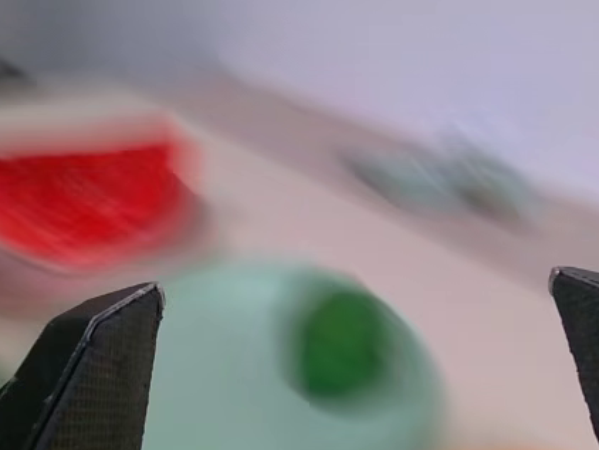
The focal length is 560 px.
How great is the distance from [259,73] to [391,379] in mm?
641

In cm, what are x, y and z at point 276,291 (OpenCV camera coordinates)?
(-1.5, 4.3, 36.1)

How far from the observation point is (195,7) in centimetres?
88.7

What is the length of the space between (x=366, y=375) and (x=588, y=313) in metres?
0.214

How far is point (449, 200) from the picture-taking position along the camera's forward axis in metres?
0.534

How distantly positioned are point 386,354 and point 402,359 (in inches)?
0.46

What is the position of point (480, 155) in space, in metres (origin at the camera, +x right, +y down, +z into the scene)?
(0.203, -0.077, 0.631)

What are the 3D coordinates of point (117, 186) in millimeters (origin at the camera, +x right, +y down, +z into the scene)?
(-126, -26, 389)

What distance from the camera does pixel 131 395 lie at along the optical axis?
8.2 cm

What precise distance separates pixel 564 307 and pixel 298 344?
0.220 m

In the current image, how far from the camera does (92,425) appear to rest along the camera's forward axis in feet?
0.221

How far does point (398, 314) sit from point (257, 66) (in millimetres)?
588

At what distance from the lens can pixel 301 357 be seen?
0.300 meters

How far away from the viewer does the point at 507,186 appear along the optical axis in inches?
22.67

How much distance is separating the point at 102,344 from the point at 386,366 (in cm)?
24.5

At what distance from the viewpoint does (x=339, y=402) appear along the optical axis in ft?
0.917

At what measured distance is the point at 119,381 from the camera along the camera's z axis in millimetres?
78

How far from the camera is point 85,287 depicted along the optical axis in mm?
357
